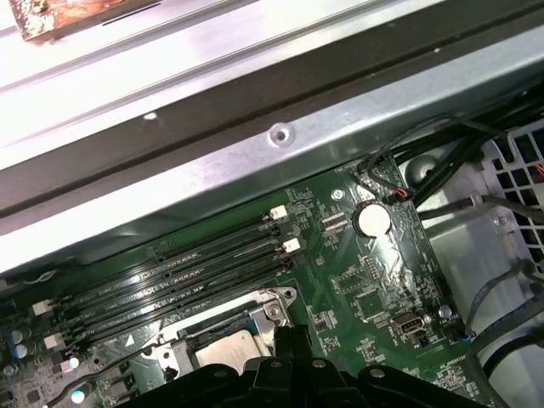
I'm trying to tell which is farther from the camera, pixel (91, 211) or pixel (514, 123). pixel (514, 123)
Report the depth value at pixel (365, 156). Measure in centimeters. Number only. 21.6
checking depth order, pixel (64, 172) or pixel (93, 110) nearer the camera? pixel (64, 172)
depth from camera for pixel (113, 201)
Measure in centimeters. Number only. 6.5
